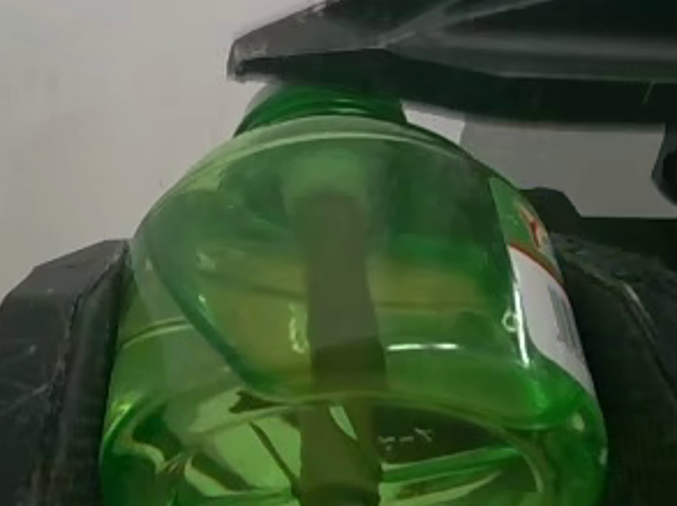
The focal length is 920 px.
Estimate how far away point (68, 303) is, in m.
0.08
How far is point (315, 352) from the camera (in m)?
0.07
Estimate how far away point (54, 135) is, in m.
0.36
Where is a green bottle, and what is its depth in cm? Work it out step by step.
Pixel: (356, 417)
Opposite edges: (122, 319), (591, 386)
Size in pixels = √((591 - 122)² + (386 - 319)²) = 474 px
Real size ≈ 3.8 cm
Distance from the camera = focal length × real size / size in pixels = 920 × 3.8 / 474 = 7.4 cm
